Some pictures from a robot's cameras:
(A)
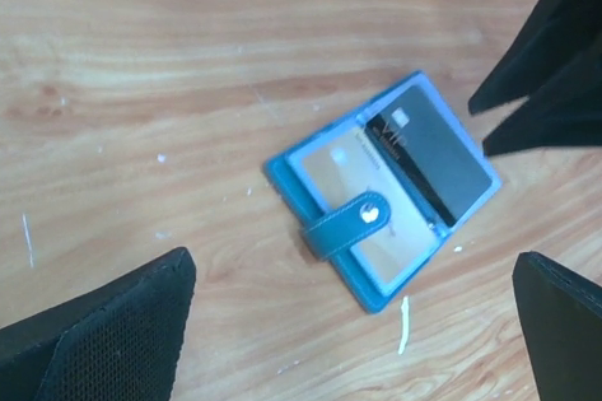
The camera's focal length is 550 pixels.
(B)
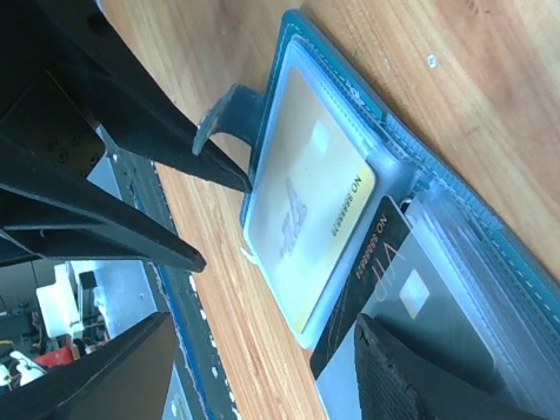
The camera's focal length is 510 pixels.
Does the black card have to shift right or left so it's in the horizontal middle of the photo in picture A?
left
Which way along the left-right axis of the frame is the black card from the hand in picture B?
right
